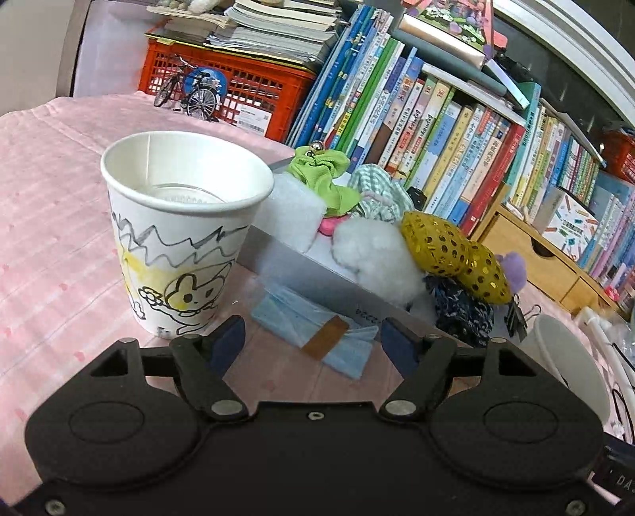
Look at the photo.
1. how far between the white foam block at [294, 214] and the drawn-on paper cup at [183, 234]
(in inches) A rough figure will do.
Approximately 5 inches
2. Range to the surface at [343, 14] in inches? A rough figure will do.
Approximately 15 inches
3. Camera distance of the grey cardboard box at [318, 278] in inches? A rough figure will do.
Approximately 7 inches
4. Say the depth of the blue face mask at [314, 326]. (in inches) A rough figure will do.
Approximately 7 inches
